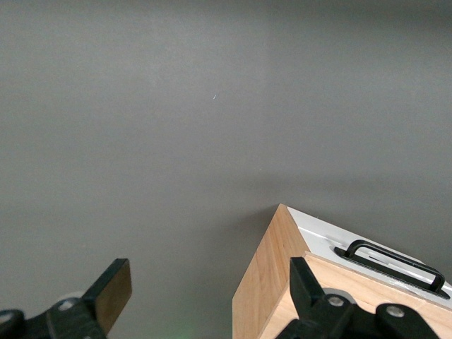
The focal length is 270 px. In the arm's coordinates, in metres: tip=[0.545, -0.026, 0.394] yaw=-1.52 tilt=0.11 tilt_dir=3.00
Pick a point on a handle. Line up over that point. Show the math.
Handle: pixel (395, 257)
Where the gripper would land: (227, 164)
Gap right in the image ~ 0.265 m
Gap up in the image ~ -0.125 m
Image right, in the arm's axes = (cos(yaw), sin(yaw)) = (cos(-1.52), sin(-1.52)) = (0.051, -0.999)
Image up, in the arm's axes = (-sin(yaw), cos(yaw)) = (0.999, 0.051)
Move = gap right * image right + gap up * image up = 0.265 * (0.051, -0.999) + (-0.125) * (0.999, 0.051) = (-0.111, -0.271) m
Target = tip + move = (0.545, -0.026) + (-0.111, -0.271) = (0.434, -0.297) m
Distance to move = sqrt((-0.111)**2 + (-0.271)**2) = 0.293 m
Lined up to begin with (within 0.02 m)? 0.293 >= 0.02, so no
